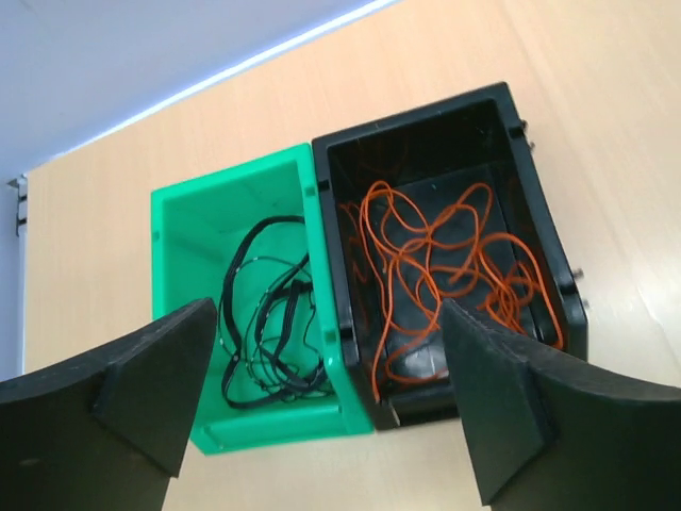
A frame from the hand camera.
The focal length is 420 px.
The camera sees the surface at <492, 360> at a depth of 4 in.
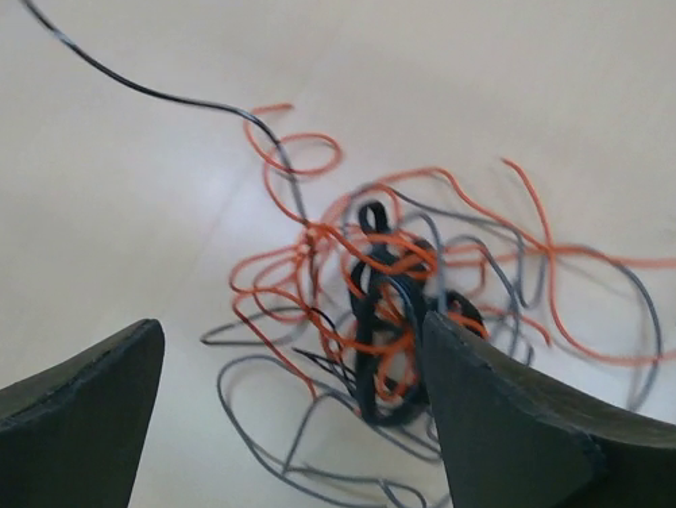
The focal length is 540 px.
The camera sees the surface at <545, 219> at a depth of 10 in.
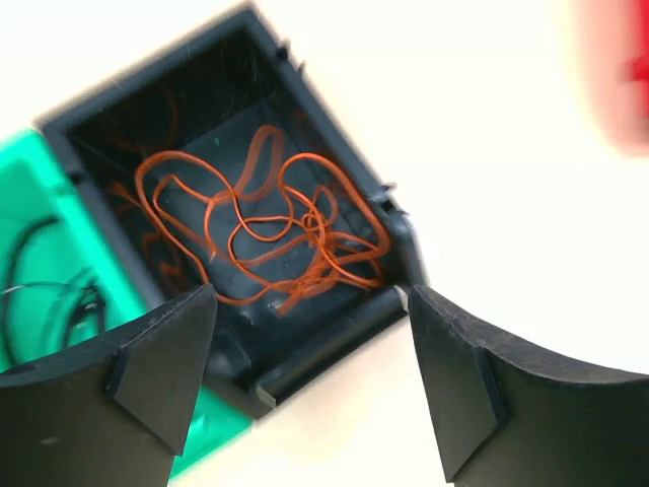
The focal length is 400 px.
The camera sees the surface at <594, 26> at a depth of 11 in.
